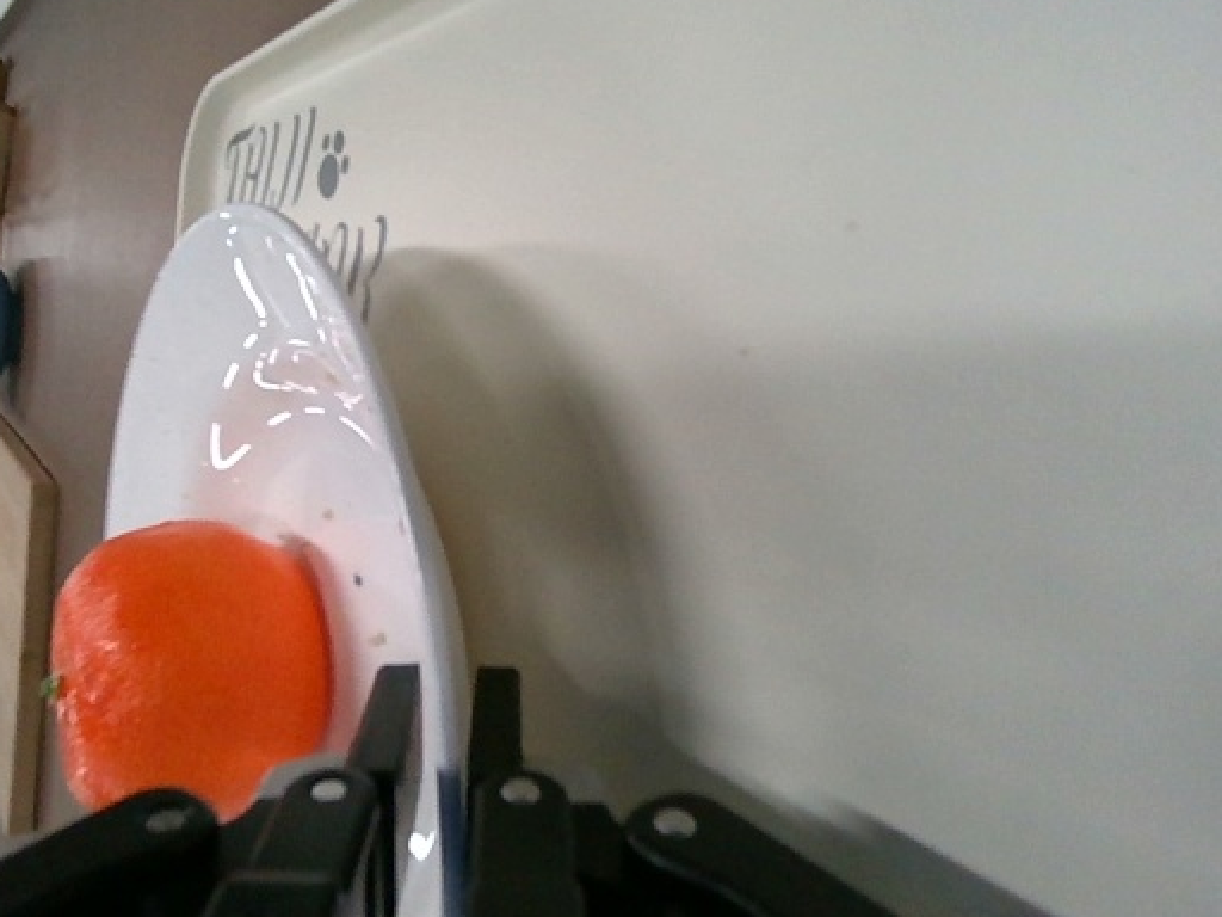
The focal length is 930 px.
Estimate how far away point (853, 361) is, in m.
0.123
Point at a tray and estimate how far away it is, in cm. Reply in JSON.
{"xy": [886, 290], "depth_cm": 11.9}
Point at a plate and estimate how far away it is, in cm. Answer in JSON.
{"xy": [278, 459], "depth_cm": 25.3}
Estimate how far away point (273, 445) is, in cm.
25.3
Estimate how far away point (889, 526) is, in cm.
11.7
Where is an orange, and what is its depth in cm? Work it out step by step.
Location: (192, 657)
Edge pixels: (53, 669), (332, 669)
Size in the image = 332 - 53 = 279 px
Physical size: about 6.4 cm
Depth = focal length * physical size / size in the image = 930 * 6.4 / 279 = 21.3 cm
